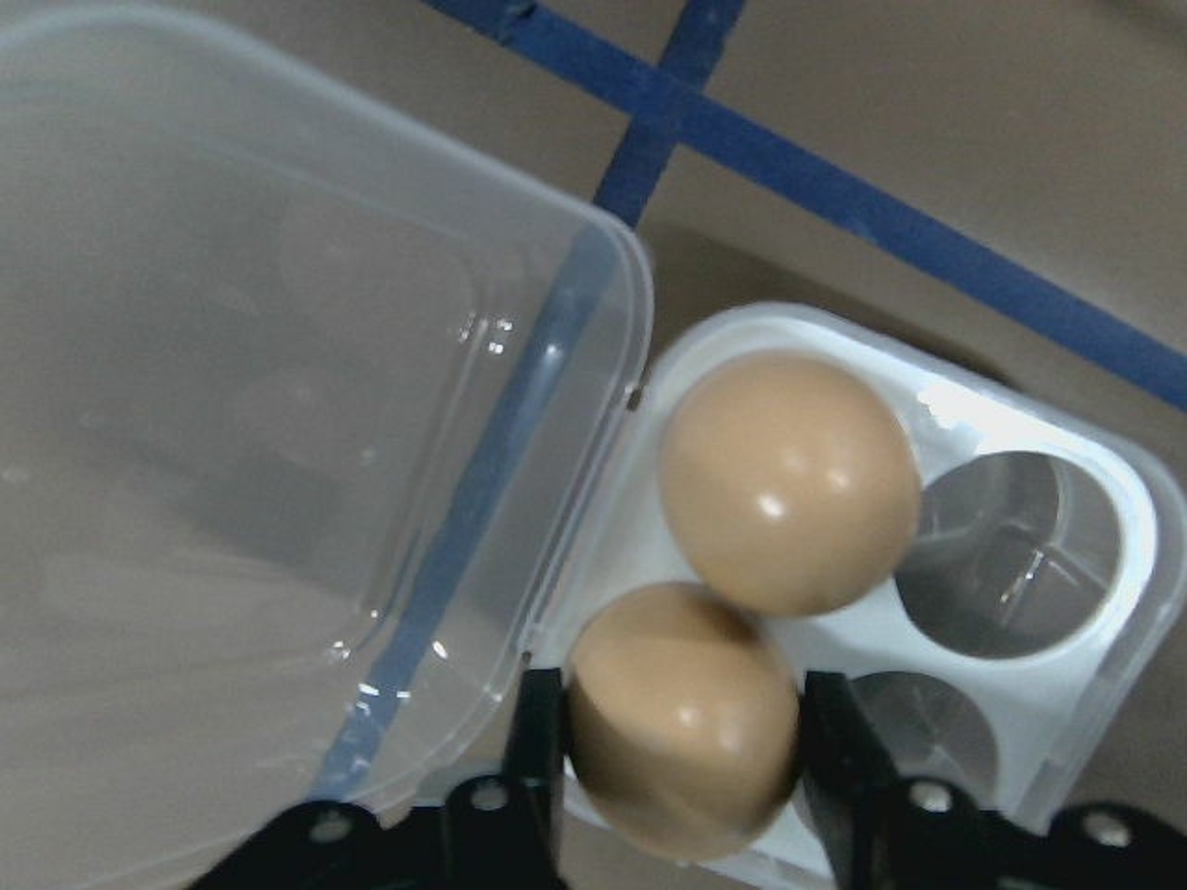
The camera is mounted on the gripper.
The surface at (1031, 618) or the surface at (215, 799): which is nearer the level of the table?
surface at (215, 799)

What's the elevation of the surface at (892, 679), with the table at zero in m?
0.023

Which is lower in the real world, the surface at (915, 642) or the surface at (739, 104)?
surface at (739, 104)

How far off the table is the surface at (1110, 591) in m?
0.028

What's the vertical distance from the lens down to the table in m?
0.179

